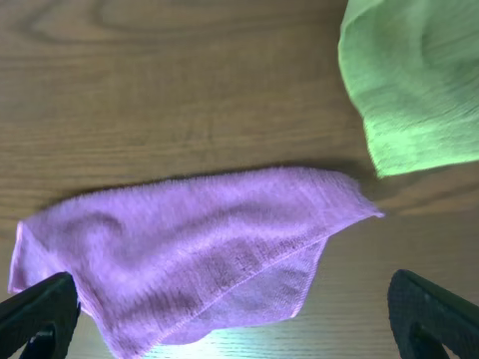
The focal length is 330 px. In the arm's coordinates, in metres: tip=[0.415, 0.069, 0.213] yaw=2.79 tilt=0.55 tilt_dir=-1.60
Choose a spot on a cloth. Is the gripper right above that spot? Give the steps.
Cloth: at (189, 253)
Going straight down, the gripper lands at: (272, 236)
Gap right in the picture ≈ -0.084 m
Gap up in the picture ≈ -0.019 m
Picture right, in the arm's axes = (cos(yaw), sin(yaw)) = (cos(2.79), sin(2.79)) = (-0.939, 0.344)
Picture up, in the arm's axes = (-sin(yaw), cos(yaw)) = (-0.344, -0.939)
Move = gap right × picture right + gap up × picture up = -0.084 × (-0.939, 0.344) + (-0.019) × (-0.344, -0.939) = (0.085, -0.011) m
Target = tip + move = (0.415, 0.069) + (0.085, -0.011) = (0.500, 0.058) m
Distance to move = √(0.085² + (-0.011)²) = 0.086 m
Lined up (within 0.02 m)? 0.086 ≥ 0.02, so no
